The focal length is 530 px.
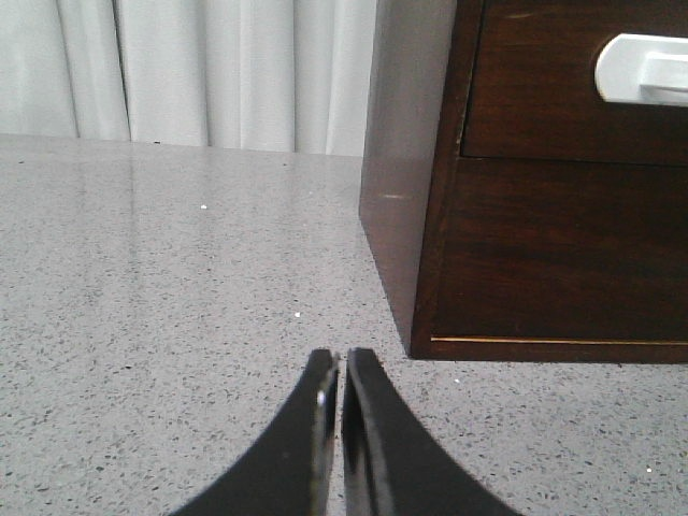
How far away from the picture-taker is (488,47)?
24.0 cm

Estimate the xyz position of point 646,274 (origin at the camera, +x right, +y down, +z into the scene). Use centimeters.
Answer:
(16.3, 2.1, 28.9)

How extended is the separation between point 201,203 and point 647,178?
0.385 m

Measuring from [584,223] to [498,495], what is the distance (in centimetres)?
14.0

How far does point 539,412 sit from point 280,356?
13.7 cm

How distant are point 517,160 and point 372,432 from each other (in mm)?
209

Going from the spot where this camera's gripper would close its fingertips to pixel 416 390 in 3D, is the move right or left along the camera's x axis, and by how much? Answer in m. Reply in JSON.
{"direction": "right", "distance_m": 0.037}

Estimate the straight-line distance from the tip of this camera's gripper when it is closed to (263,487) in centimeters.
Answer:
5.2

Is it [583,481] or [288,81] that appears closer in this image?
[583,481]

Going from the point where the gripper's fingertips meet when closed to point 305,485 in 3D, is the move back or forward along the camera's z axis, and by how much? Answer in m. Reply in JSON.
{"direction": "back", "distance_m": 0.050}

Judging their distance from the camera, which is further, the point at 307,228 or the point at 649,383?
the point at 307,228

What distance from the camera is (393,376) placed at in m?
0.283

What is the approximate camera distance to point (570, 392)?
0.922ft

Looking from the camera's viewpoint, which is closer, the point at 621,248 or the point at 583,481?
the point at 583,481

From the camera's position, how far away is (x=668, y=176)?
0.884 ft

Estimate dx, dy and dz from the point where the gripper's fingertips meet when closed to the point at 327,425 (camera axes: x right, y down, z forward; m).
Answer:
(-0.002, -0.004, -0.034)

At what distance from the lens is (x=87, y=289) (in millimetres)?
347

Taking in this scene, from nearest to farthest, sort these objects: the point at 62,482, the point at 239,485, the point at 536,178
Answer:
the point at 239,485
the point at 62,482
the point at 536,178

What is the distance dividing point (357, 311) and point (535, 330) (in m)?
0.110

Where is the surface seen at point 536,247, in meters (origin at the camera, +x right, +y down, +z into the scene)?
(0.101, 0.006, 0.278)

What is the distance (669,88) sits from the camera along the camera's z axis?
0.235 meters

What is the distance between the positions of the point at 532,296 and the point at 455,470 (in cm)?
23.4

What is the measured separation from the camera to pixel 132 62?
0.689 metres

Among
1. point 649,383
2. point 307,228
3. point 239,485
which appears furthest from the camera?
point 307,228

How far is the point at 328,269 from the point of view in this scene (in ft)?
1.321

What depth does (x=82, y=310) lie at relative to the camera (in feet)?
1.063

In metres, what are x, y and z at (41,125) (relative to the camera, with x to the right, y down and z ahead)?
(-0.409, -0.150, 0.721)
